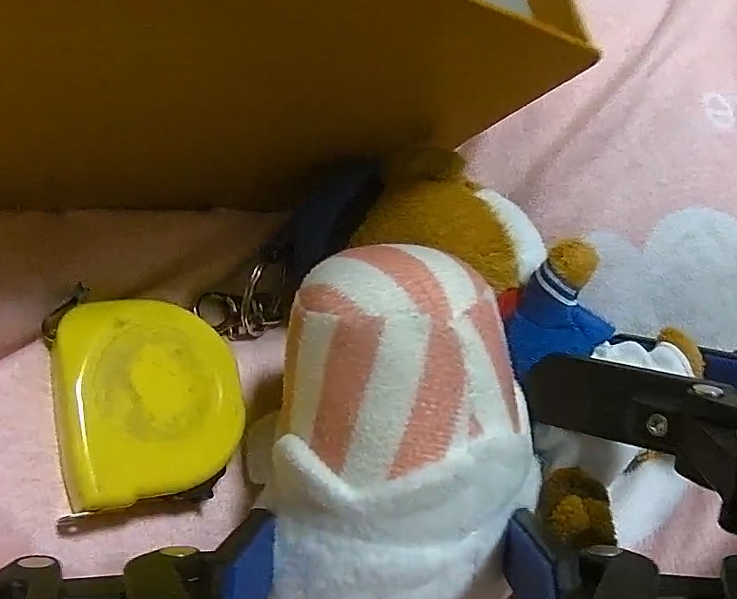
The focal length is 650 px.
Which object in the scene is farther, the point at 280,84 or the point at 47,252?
the point at 47,252

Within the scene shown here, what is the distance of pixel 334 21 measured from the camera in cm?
12.8

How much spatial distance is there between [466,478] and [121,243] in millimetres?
122

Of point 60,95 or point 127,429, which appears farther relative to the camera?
point 127,429

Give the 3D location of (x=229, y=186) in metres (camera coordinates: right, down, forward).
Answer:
(-0.042, -0.034, 0.192)

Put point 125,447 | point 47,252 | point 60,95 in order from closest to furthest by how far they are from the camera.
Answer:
point 60,95 → point 125,447 → point 47,252

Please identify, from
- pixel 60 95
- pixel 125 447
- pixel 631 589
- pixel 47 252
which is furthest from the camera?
pixel 47 252

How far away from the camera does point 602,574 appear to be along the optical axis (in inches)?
3.75

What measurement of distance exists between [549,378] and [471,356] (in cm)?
2.8

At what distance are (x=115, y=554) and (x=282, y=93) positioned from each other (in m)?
0.121

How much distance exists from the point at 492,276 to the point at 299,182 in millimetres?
72

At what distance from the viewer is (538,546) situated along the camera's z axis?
0.114 m

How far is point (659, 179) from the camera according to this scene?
0.670 ft

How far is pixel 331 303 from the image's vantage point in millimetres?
137

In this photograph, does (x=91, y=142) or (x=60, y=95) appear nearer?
(x=60, y=95)

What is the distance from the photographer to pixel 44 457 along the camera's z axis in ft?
0.484

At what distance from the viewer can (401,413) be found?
0.420 ft

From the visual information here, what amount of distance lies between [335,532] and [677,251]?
0.145 metres

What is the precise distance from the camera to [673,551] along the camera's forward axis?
0.170 m

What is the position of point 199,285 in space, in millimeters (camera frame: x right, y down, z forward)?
(-52, -5, 195)

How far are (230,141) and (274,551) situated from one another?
10.3 cm

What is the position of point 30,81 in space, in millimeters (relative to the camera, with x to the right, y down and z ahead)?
(-70, -47, 117)

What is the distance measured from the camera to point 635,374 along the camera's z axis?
5.36 inches
